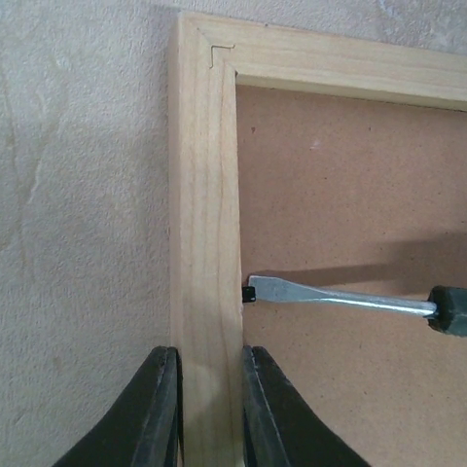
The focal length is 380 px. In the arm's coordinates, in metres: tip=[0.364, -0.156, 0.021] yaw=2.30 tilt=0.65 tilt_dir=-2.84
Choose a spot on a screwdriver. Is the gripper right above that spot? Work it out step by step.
Screwdriver: pixel (455, 311)
Where the gripper would land: (210, 369)
Offset right in the picture ≈ 0.054 m
Offset up in the picture ≈ 0.014 m
Picture right, in the arm's axes = (cos(yaw), sin(yaw)) = (cos(2.30), sin(2.30)) = (-0.666, 0.746)
Picture up, in the arm's axes = (-sin(yaw), cos(yaw)) = (-0.746, -0.666)
Move = offset right × picture right + offset up × picture up = 0.054 × (-0.666, 0.746) + 0.014 × (-0.746, -0.666) = (-0.046, 0.031) m
Goal = tip + move = (0.364, -0.156) + (-0.046, 0.031) = (0.318, -0.125) m
Distance to move = √((-0.046)² + 0.031²) = 0.055 m
Lined up (within 0.02 m)? 0.055 ≥ 0.02, so no
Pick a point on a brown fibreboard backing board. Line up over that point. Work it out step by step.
Brown fibreboard backing board: pixel (367, 197)
Where the gripper would land: (210, 369)
Offset right in the picture ≈ 0.050 m
Offset up in the picture ≈ 0.047 m
Picture right, in the arm's axes = (cos(yaw), sin(yaw)) = (cos(2.30), sin(2.30)) = (-0.666, 0.746)
Picture up, in the arm's axes = (-sin(yaw), cos(yaw)) = (-0.746, -0.666)
Move = offset right × picture right + offset up × picture up = 0.050 × (-0.666, 0.746) + 0.047 × (-0.746, -0.666) = (-0.068, 0.006) m
Goal = tip + move = (0.364, -0.156) + (-0.068, 0.006) = (0.296, -0.150) m
Distance to move = √((-0.068)² + 0.006²) = 0.068 m
Lined up to begin with (within 0.02 m)? 0.068 ≥ 0.02, so no
